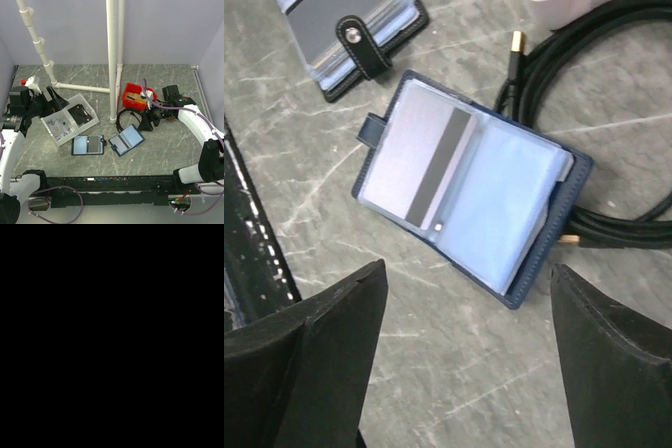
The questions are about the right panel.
(1) The credit cards @ <422, 163> width in centimetres?
Solution: I'd estimate 5.7cm.
(2) Can u tell how long the credit cards @ <422, 163> is
(Unit: centimetres)
Solution: Roughly 9.0cm.
(3) Give the depth of the credit cards @ <422, 163> relative to the camera. (Unit: centimetres)
Solution: Its depth is about 28.0cm.
